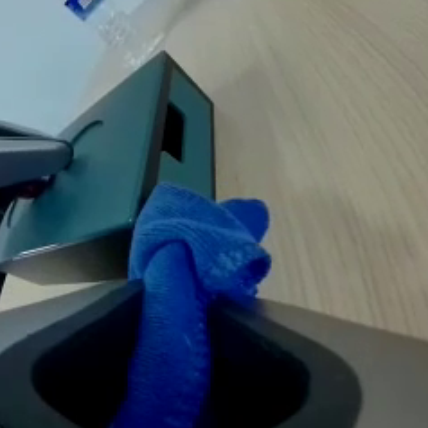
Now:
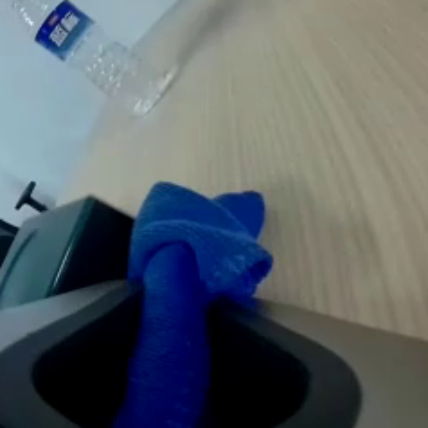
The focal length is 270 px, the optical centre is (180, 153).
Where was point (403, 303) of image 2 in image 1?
[278, 85]
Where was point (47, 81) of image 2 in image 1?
[33, 57]
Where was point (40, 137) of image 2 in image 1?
[20, 112]
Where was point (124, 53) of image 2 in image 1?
[127, 18]
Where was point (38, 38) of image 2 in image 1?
[68, 3]
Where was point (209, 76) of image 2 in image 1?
[189, 34]
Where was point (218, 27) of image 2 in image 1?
[195, 6]
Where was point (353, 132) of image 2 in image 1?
[262, 41]
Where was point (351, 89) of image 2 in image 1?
[265, 25]
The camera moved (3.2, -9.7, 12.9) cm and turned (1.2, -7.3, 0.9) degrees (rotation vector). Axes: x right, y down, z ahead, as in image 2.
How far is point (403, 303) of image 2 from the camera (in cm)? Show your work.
In image 1: (278, 85)
Lens distortion: too large to triangulate
Depth ≈ 6.3 cm
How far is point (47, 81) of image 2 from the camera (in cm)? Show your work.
In image 1: (33, 57)
Lens distortion: too large to triangulate
Depth ≈ 102.0 cm
